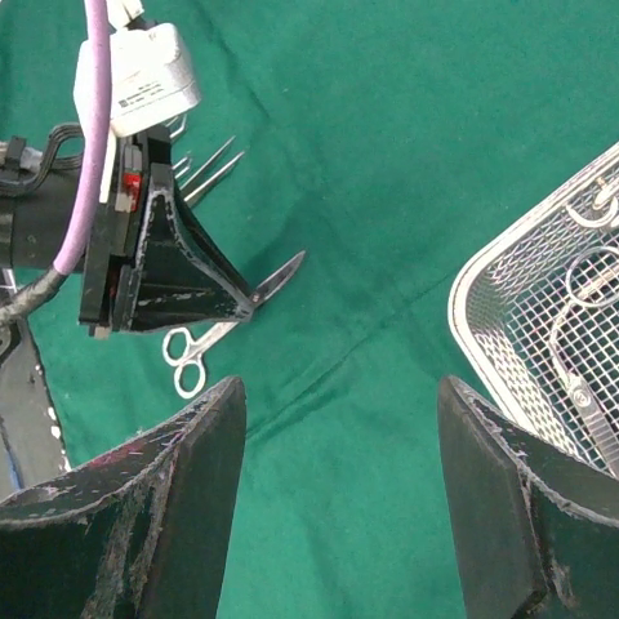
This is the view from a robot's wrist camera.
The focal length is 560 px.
Q1. distance from camera to the green cloth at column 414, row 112? Answer in centimetres.
A1. 33.7

Q2. Which way is the green cloth from the gripper, left or right?
A2. right

Q3. Would you say the scissors at column 190, row 360 is less than 15 centimeters from the gripper's fingertips? (Y/N)
A3. N

